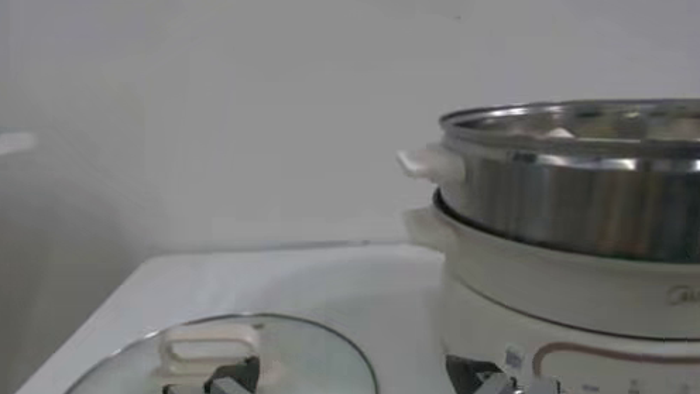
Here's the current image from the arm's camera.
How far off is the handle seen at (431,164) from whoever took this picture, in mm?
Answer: 364mm
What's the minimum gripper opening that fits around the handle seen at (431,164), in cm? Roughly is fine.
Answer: 5cm
